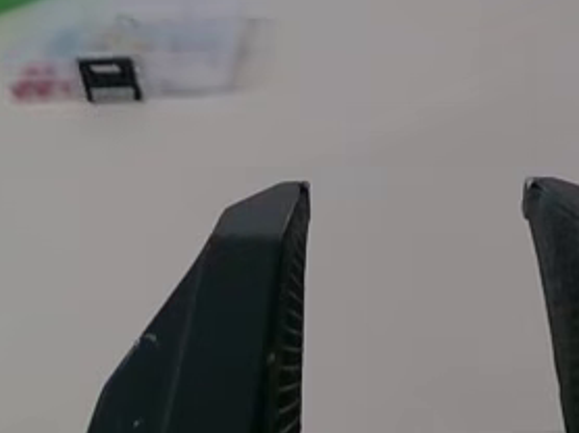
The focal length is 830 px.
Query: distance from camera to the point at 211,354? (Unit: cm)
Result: Around 6.7 centimetres.
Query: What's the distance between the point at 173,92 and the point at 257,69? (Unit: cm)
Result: That's roughly 4.5 centimetres.
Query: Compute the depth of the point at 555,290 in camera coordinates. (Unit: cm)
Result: Maybe 8.9 centimetres.
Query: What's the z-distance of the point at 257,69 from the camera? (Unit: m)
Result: Somewhere near 0.416 metres.
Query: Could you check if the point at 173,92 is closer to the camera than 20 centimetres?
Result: no
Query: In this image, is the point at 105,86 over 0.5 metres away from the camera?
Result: no
